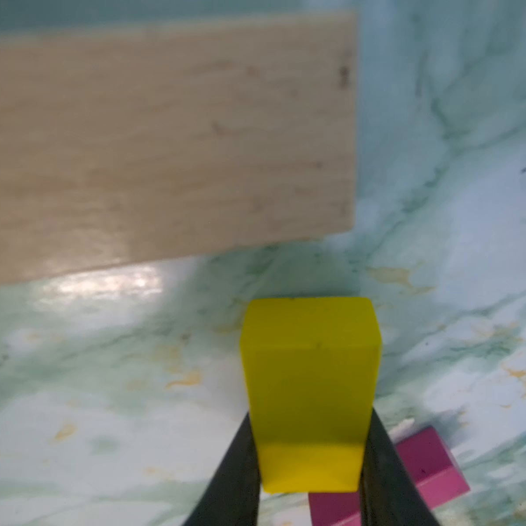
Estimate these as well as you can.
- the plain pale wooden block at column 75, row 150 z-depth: 4.0 cm
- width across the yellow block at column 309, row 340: 2.9 cm
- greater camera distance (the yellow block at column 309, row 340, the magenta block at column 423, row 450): the magenta block
